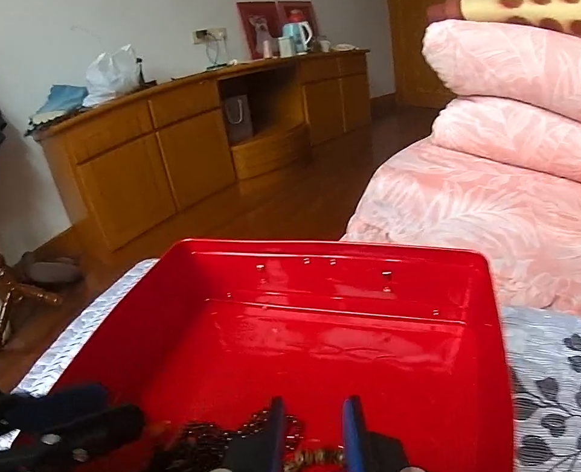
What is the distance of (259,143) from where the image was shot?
1.930 meters

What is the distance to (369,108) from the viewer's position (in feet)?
9.020

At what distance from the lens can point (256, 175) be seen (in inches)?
77.91

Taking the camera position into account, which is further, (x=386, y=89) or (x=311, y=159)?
(x=386, y=89)

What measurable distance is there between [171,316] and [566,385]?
1.023 feet

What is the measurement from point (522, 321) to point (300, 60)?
213.9cm

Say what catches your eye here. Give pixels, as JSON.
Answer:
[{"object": "brown bead bracelet", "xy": [314, 459]}]

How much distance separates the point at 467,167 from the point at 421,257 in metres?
0.543

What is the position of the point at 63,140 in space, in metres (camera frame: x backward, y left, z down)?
(-1.231, 0.877, -0.417)

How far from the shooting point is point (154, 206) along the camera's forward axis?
1.595 meters

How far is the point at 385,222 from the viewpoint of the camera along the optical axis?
0.696m

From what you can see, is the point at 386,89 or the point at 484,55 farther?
the point at 386,89

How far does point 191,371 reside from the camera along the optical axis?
26.9 cm

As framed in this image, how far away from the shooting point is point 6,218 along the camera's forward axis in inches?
56.07

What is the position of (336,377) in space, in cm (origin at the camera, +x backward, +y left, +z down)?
(-24.2, -3.1, 9.7)

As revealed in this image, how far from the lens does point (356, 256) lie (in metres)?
0.269

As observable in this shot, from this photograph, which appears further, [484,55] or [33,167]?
[33,167]

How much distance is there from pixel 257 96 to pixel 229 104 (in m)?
0.424
